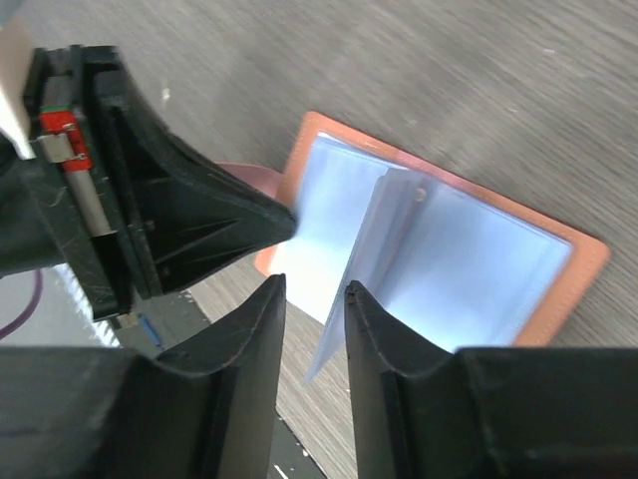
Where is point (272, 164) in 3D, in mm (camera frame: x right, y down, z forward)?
(-29, -45, 237)

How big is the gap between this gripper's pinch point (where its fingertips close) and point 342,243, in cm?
6.4

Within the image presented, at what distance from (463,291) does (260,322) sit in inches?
4.56

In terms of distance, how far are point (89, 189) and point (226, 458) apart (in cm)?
10.4

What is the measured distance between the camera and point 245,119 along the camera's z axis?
24.4 centimetres

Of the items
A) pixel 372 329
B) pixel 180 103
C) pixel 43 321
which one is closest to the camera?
pixel 372 329

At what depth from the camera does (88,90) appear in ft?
0.406

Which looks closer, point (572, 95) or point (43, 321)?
point (572, 95)

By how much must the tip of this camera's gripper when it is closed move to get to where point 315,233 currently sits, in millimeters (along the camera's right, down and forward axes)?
(0, -21, 68)

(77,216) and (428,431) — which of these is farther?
(77,216)

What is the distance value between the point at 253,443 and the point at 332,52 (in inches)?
7.57

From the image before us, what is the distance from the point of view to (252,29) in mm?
233

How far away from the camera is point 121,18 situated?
0.294 m

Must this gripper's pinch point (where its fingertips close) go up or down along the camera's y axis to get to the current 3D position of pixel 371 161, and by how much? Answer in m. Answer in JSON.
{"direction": "up", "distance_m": 0.057}

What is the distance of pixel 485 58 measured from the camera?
0.559 ft

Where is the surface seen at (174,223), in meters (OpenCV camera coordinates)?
(-0.065, -0.007, 0.173)

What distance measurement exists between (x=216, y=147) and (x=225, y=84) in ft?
0.132

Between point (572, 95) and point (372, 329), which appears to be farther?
point (572, 95)

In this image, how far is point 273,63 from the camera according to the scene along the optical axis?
228 millimetres

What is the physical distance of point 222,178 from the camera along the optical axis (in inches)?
7.20

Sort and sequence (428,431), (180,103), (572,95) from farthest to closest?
(180,103) > (572,95) > (428,431)

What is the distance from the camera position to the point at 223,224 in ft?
0.617

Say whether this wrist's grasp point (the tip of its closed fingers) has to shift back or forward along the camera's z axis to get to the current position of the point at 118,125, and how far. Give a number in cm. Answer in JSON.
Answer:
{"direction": "back", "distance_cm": 2.1}

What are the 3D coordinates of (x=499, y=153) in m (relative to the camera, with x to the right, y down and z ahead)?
(0.080, -0.038, 0.172)

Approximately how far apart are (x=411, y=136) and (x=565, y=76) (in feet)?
0.220

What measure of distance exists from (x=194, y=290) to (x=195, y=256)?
107 millimetres

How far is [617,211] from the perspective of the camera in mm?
153
